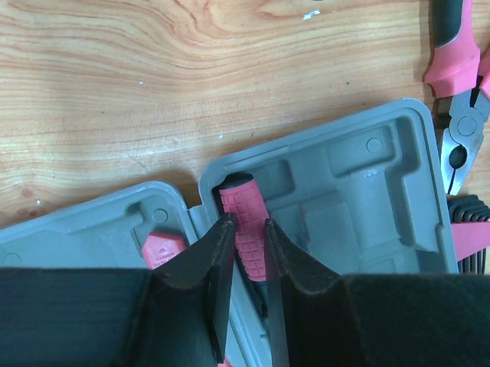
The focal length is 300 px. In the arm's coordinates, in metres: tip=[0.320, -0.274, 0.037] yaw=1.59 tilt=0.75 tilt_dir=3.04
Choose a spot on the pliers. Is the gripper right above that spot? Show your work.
Pliers: at (458, 76)
Going straight down, the gripper lands at: (248, 223)
Error right in the picture ≈ 0.106 m
Error up in the picture ≈ 0.076 m
Picture right, in the arm's axes = (cos(yaw), sin(yaw)) = (cos(1.59), sin(1.59)) = (-0.019, 1.000)
Picture up, in the arm's axes = (-sin(yaw), cos(yaw)) = (-1.000, -0.019)
Move = error right × picture right + error up × picture up = 0.106 × (-0.019, 1.000) + 0.076 × (-1.000, -0.019) = (-0.078, 0.105) m
Target = tip + move = (0.320, -0.274) + (-0.078, 0.105) = (0.242, -0.169) m
Length of the move = √((-0.078)² + 0.105²) = 0.131 m
Lined up (within 0.02 m)? 0.131 ≥ 0.02, so no
